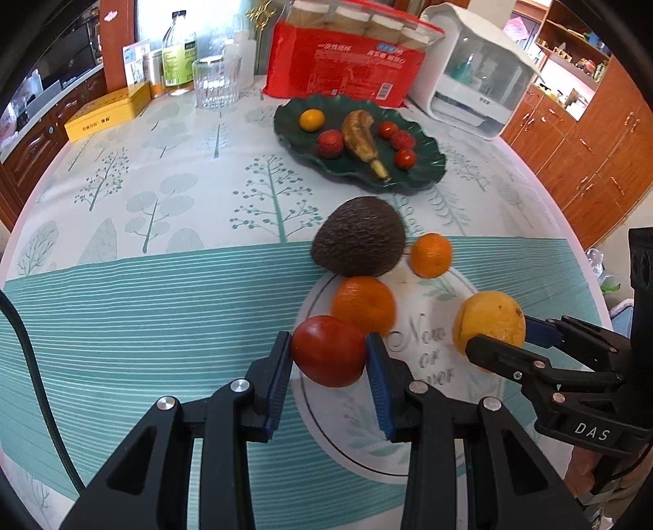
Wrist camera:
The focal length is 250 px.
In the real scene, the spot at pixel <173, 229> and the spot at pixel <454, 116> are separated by 60 cm, point to point.
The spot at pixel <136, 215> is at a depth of 19 cm.
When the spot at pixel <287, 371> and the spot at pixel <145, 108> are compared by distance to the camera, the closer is the spot at pixel <287, 371>.
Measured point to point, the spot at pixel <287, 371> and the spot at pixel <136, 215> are 22 cm apart.
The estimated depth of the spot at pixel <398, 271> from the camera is 22 cm.
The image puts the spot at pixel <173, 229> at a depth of 19 cm.
